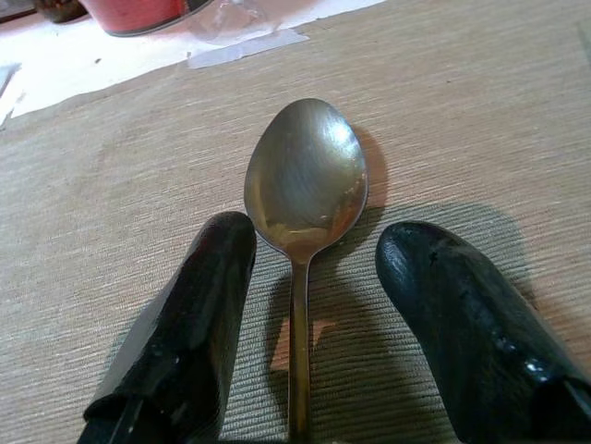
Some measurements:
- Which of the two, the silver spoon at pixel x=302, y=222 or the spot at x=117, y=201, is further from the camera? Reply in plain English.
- Depth comparison of the silver spoon at pixel x=302, y=222 and the spot at x=117, y=201: the farther is the spot at x=117, y=201.
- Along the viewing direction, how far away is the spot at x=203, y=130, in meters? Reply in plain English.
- In camera coordinates, the spot at x=203, y=130 has a depth of 0.17 meters.
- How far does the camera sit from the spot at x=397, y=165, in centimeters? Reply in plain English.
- The estimated depth of the spot at x=397, y=165 from the camera is 13 centimeters.
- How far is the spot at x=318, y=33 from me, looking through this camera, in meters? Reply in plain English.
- The spot at x=318, y=33 appears at a camera distance of 0.21 meters.
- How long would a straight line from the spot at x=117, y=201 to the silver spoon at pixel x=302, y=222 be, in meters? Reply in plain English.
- The Euclidean distance from the spot at x=117, y=201 to the silver spoon at pixel x=302, y=222 measures 0.09 meters.
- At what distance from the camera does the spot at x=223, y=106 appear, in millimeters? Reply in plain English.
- From the viewpoint of this photo, the spot at x=223, y=106 is 181 millimeters away.
